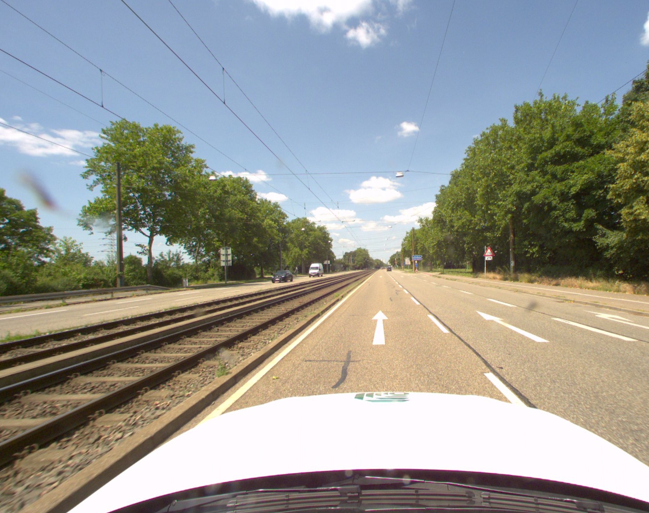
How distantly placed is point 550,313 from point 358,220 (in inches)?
866

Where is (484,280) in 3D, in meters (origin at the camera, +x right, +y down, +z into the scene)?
(15.96, 2.33, 30.97)

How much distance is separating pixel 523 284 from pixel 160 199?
33.8m

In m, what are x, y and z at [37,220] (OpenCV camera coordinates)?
(-48.93, -6.05, 67.72)

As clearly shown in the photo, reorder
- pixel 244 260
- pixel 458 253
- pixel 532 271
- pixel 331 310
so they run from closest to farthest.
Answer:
1. pixel 331 310
2. pixel 532 271
3. pixel 458 253
4. pixel 244 260

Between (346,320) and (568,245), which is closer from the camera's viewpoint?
(346,320)

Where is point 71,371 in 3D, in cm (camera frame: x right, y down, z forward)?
(-361, 167, 552)

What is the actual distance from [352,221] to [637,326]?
24.7 meters

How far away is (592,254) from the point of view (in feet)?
62.2

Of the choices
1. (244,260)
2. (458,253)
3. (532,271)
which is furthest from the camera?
(244,260)

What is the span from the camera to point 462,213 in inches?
1423

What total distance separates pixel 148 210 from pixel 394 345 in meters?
34.7

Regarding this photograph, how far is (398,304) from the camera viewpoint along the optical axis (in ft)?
44.1

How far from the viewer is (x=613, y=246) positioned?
1442cm

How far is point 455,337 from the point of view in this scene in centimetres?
678

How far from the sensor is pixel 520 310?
10674 mm

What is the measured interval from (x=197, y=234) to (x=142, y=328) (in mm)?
34435

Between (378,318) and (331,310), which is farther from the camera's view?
(331,310)

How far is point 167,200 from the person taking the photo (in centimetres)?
3743

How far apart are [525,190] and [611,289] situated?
313 inches

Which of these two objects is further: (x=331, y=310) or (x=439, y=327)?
(x=331, y=310)

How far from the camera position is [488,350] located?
5.64 meters

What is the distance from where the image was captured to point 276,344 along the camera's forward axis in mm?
6511
